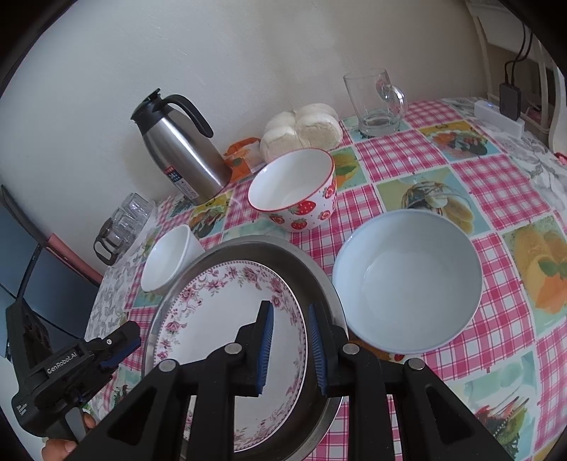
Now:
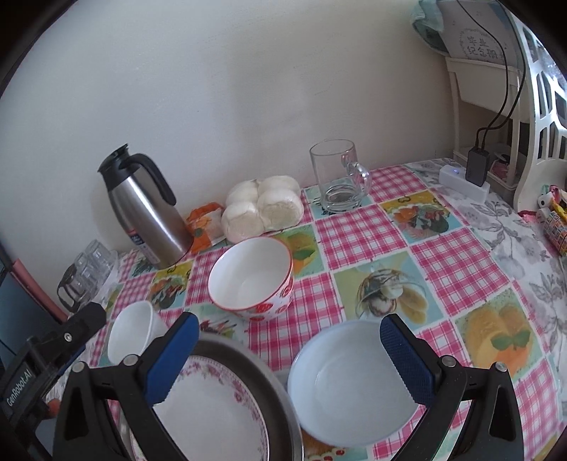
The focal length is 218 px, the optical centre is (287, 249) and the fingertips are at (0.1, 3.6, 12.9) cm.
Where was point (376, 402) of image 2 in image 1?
[429, 307]
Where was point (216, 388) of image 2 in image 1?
[253, 294]
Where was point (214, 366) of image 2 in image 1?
[251, 268]
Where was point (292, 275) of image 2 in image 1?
[335, 177]
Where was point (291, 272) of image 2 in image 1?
[333, 175]
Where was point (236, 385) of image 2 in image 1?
[275, 284]
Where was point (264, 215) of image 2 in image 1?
[303, 137]
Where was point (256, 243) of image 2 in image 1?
[297, 154]
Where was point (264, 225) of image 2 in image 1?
[303, 147]
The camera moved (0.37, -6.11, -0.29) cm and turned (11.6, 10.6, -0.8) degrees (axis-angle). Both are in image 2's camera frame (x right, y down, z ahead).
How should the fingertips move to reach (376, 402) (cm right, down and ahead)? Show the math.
Same point in image 1: (429, 307)
Lens distortion: too large to triangulate
Depth by eye: about 14.6 cm
Right of the camera: about 7.9 cm
Down from the camera: about 13.5 cm
From the fingertips = (right, down, depth) - fingertips = (7.9, 13.5, 14.6) - (0.1, 3.6, 12.9) = (7.8, 9.9, 1.7) cm
Between the fingers? no
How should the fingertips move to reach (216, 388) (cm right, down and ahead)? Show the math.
Same point in image 1: (253, 294)
Lens distortion: too large to triangulate
Depth by eye: about 18.6 cm
Right of the camera: about -7.5 cm
Down from the camera: about 14.6 cm
From the fingertips = (right, down, depth) - fingertips = (-7.5, 14.6, 18.6) - (0.1, 3.6, 12.9) = (-7.6, 11.0, 5.7) cm
Between the fingers? no
